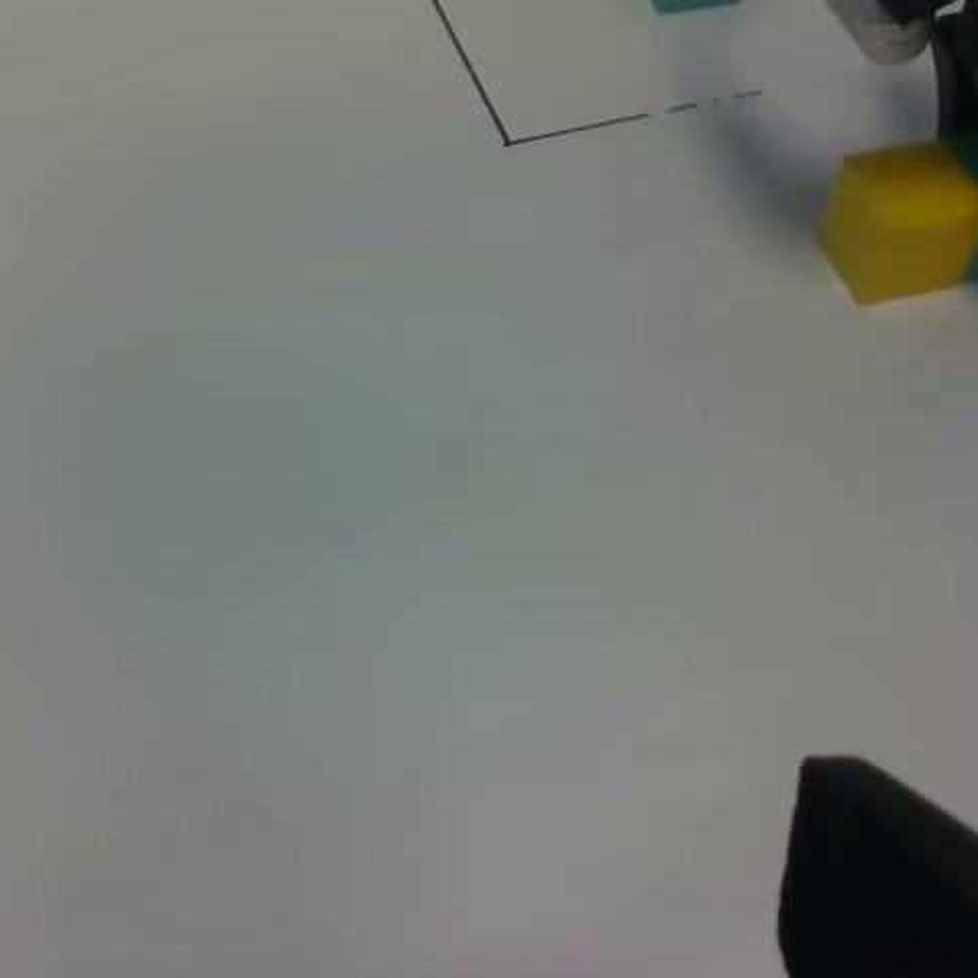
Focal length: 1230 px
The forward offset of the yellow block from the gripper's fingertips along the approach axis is 13.3 inches.
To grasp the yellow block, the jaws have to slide right.
